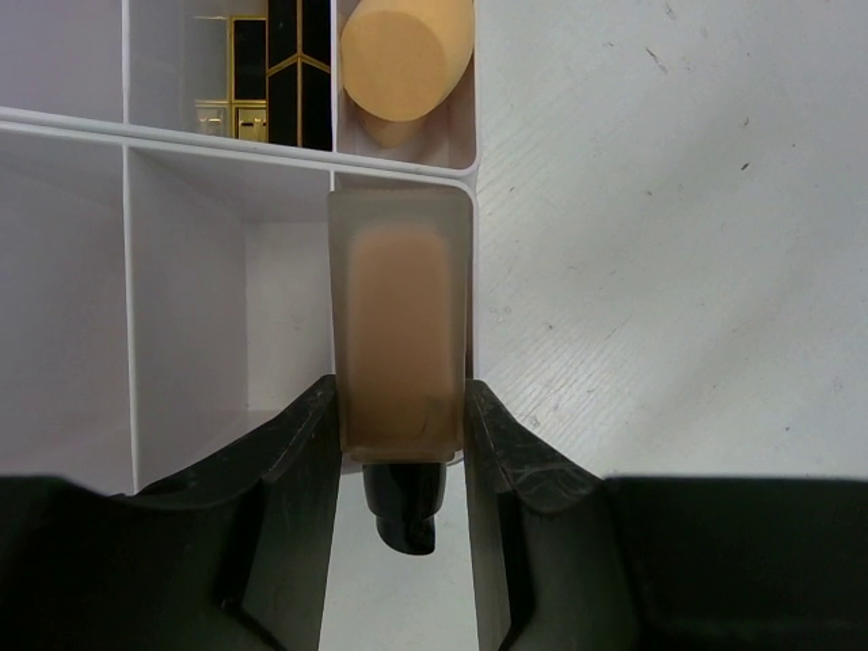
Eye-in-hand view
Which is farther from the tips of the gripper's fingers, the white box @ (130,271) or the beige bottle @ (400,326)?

the white box

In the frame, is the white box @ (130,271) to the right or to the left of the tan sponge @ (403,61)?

left

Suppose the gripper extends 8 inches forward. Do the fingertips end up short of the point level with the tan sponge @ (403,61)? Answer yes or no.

no

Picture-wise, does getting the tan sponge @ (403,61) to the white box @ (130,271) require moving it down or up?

down

